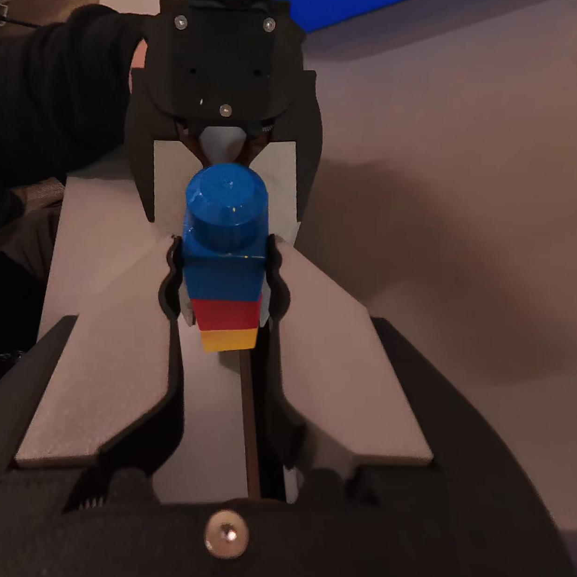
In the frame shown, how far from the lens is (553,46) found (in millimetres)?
298

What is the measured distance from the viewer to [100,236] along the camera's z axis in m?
0.289

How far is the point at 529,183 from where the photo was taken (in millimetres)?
259

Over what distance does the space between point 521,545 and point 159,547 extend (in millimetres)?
50

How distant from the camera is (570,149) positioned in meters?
0.265

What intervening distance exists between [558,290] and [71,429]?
0.248 metres

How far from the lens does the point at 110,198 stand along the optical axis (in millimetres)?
303

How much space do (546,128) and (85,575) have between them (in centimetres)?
32.7

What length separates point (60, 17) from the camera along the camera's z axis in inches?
73.74

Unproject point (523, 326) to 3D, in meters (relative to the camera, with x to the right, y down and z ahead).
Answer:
(0.121, 0.019, 0.226)

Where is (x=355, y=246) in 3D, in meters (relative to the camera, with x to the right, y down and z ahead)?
(0.040, -0.029, 0.257)

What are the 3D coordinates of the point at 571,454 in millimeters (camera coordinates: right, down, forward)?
(126, 76, 202)

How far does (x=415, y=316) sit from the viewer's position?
23.4cm

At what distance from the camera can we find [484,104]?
0.288 metres

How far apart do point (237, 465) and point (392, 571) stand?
7.04 inches

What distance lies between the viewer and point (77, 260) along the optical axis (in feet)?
0.925

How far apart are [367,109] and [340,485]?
297 mm
